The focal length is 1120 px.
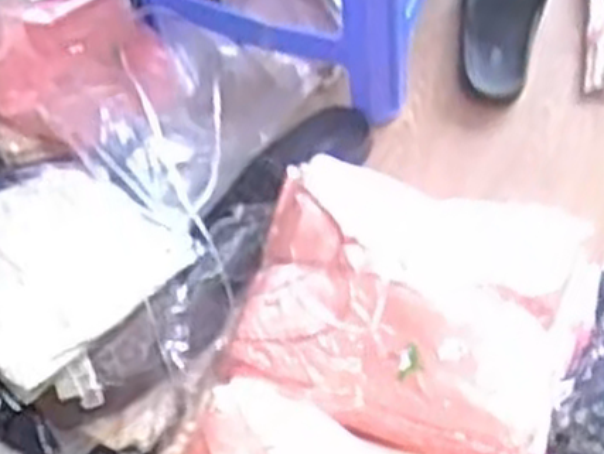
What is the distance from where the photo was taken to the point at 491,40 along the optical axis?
1.448 metres

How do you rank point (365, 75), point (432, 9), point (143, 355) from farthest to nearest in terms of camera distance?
point (432, 9)
point (365, 75)
point (143, 355)

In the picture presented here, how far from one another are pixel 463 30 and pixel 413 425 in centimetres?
69.2

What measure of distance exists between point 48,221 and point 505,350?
0.575 meters

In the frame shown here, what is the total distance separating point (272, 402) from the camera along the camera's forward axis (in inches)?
35.92

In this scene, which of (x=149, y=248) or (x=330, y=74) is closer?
(x=149, y=248)

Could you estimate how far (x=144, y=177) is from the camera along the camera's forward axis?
1.294m

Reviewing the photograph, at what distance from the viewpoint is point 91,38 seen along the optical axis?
143.0cm

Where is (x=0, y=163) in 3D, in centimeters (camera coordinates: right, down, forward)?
(-35.2, -7.4, 134.5)

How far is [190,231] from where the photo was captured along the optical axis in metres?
1.271

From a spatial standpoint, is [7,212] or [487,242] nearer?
[487,242]

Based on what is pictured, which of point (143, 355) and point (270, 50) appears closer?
point (143, 355)

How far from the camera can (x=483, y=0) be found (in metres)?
1.461

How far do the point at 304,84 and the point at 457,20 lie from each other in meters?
0.249

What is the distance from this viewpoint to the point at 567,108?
1.433 m

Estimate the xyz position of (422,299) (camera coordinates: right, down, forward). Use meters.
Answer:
(0.103, 0.062, 0.953)

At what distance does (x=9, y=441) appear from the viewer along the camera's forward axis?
3.992 ft

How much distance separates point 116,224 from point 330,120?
30.0 cm

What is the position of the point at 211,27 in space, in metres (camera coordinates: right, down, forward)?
(-0.110, -0.245, 1.398)

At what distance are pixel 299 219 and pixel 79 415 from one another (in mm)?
376

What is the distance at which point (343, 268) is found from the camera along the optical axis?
975 mm

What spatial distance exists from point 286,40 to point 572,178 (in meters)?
0.395

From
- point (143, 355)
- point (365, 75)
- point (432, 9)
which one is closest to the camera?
point (143, 355)
